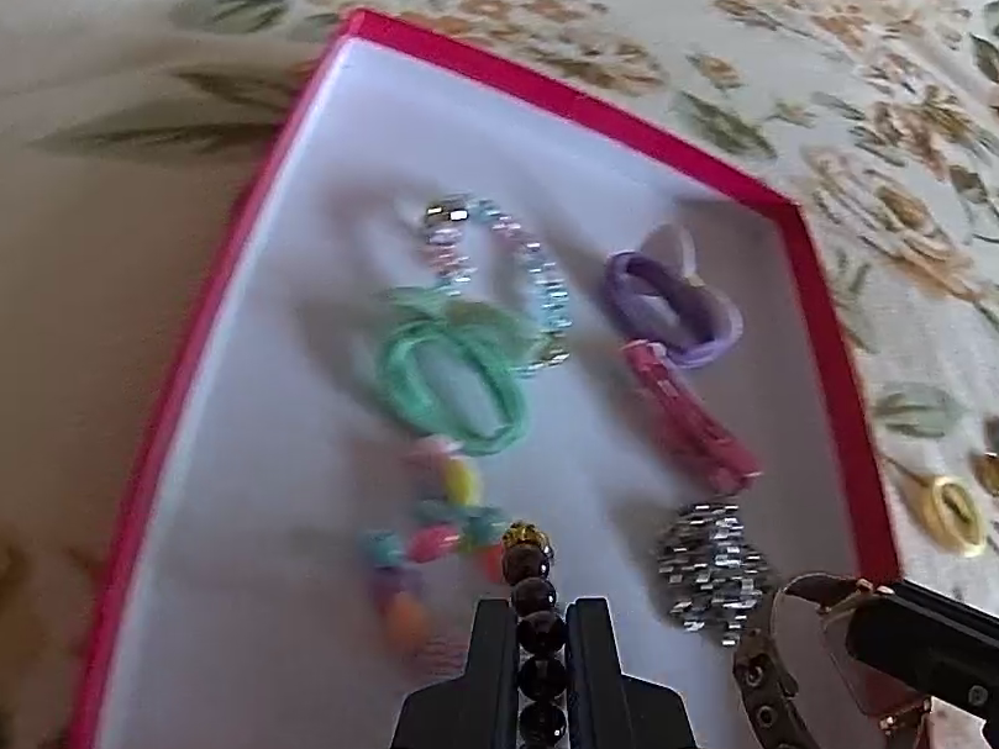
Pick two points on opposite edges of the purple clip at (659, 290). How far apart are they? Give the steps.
Physical size ≈ 4.8 cm
Edges: (633, 251), (708, 363)
Size in pixels = √((708 − 633)² + (363 − 251)²) = 135 px
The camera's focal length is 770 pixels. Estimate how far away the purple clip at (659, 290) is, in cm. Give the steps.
Distance from the camera = focal length × physical size / size in pixels = 770 × 4.8 / 135 = 27.4 cm
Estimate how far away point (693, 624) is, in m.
0.209
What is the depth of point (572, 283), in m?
0.263
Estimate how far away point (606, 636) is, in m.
0.110
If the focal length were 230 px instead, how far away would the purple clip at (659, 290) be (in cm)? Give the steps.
Distance from the camera = focal length × physical size / size in pixels = 230 × 4.8 / 135 = 8.2 cm
